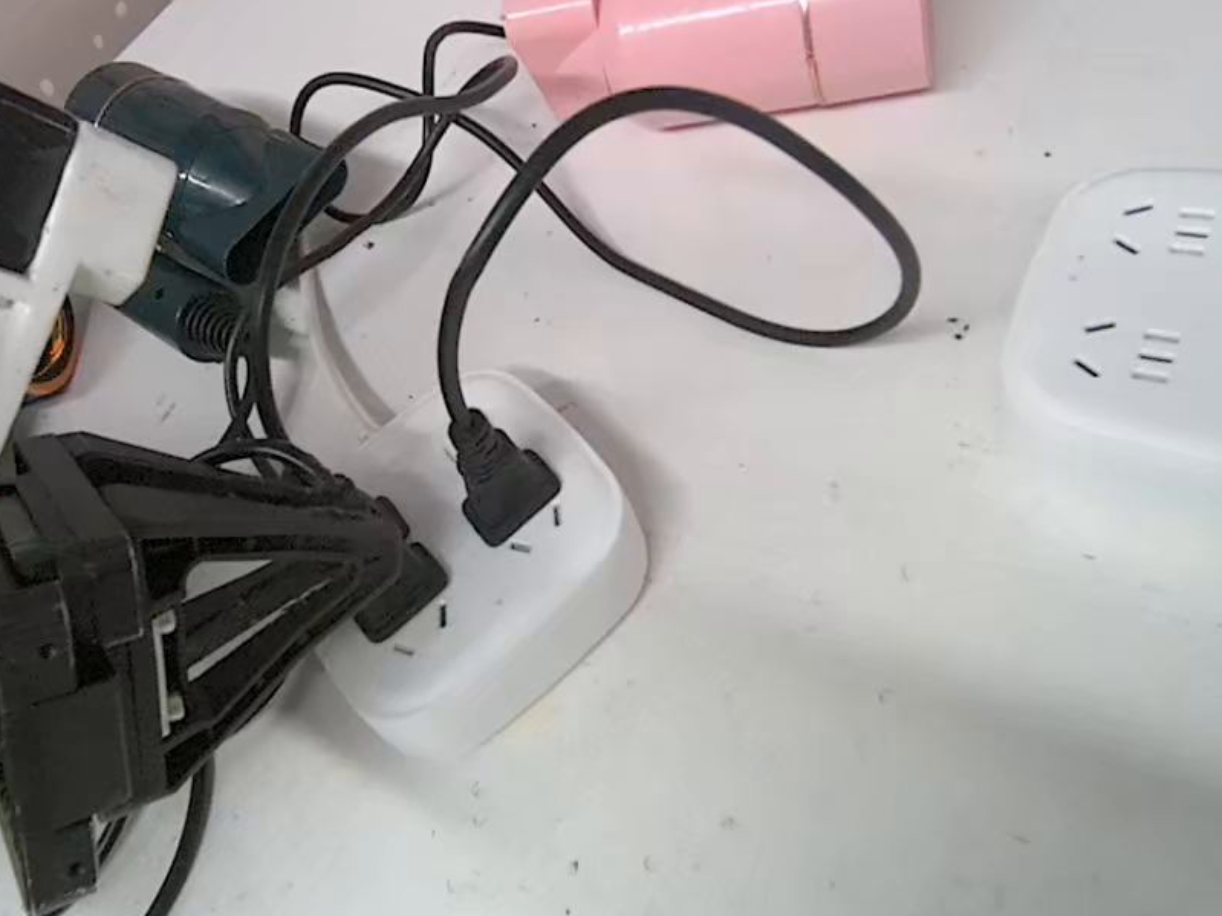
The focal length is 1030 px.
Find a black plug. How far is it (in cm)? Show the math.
Position in the image: (508, 480)
Edges: (451, 429), (529, 517)
Apparent size = sqrt((529 - 451)^2 + (517 - 429)^2) = 118 px
True size: about 3.4 cm
Distance = focal length * true size / apparent size = 1030 * 3.4 / 118 = 29.7 cm
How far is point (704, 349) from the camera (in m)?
0.35
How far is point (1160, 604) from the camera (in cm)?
25.5
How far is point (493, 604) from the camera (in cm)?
28.6
